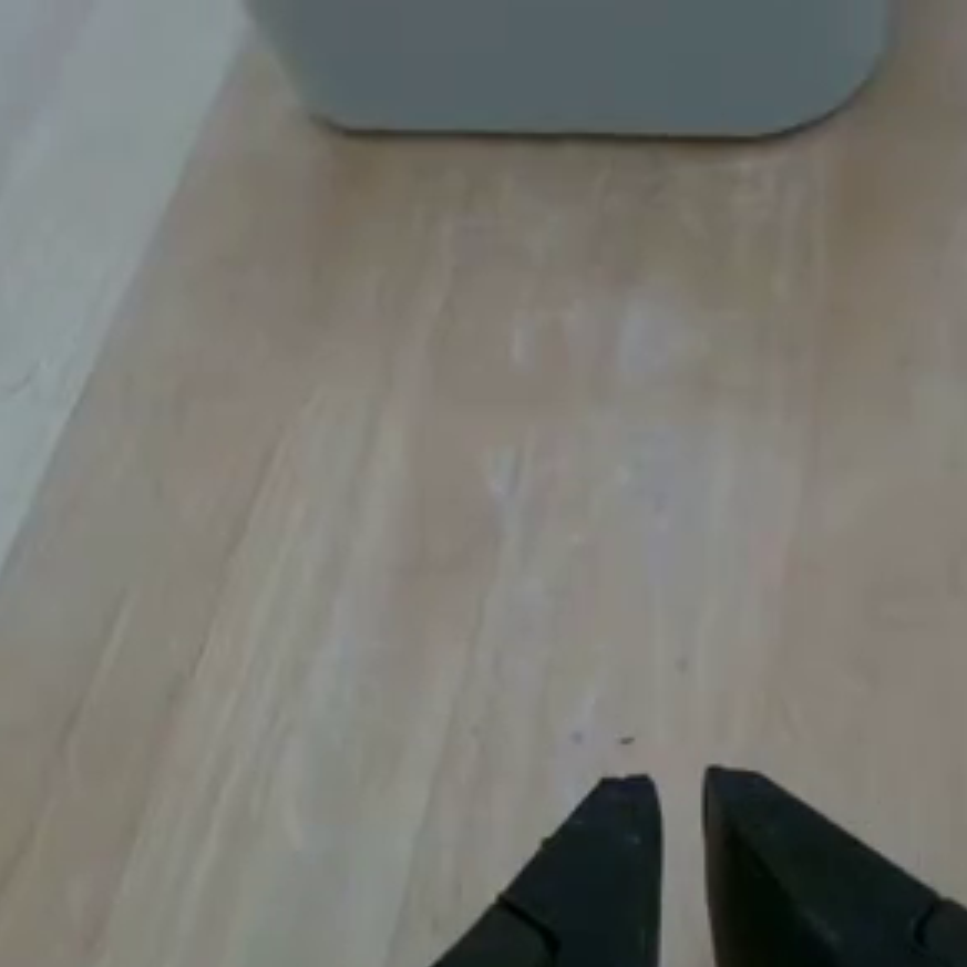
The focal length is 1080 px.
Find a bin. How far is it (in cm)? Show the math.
Pixel: (563, 61)
Edges: (287, 69), (875, 69)
Apparent size = 875 − 287 = 588 px
Actual size ≈ 11.3 cm
Depth = focal length × actual size ÷ apparent size = 1080 × 11.3 ÷ 588 = 20.8 cm
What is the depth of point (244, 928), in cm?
15.8
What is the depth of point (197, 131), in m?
0.236
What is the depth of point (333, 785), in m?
0.165
